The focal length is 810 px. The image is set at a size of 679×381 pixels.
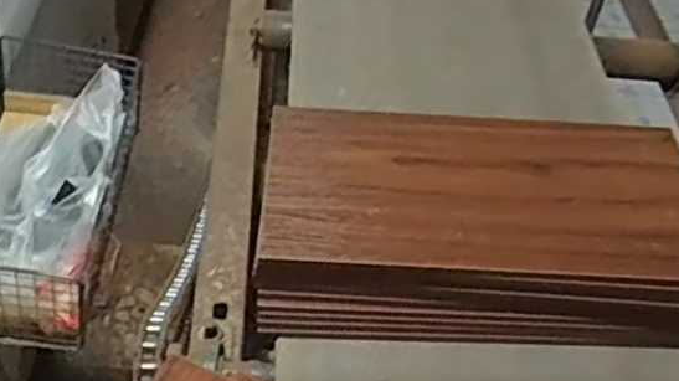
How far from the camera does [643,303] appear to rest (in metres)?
0.69

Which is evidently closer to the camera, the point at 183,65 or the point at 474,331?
the point at 474,331

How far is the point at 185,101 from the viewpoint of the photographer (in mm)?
2052

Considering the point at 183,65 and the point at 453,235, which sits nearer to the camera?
the point at 453,235

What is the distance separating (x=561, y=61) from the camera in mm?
1131

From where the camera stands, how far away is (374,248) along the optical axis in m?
0.66

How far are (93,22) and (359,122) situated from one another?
939 mm

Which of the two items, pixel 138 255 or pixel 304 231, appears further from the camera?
pixel 138 255

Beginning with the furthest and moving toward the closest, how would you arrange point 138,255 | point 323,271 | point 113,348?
1. point 138,255
2. point 113,348
3. point 323,271

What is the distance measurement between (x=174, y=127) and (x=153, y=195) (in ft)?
0.89

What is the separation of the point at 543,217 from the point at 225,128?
1.496 feet

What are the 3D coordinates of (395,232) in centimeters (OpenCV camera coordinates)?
(4.6, 3.5, 67.5)

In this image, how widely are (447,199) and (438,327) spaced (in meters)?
0.11

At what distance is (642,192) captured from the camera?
2.485 feet

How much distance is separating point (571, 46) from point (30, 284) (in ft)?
2.75

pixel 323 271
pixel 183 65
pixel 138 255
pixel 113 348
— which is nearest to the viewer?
pixel 323 271

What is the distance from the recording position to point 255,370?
2.423 ft

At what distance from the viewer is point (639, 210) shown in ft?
2.42

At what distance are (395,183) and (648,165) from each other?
0.835ft

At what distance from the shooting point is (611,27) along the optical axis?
3.821 ft

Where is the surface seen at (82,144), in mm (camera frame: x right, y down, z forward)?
(-214, -38, 669)

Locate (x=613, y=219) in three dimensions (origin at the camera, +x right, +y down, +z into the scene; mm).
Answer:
(244, 25, 728)

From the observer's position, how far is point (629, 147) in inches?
31.45
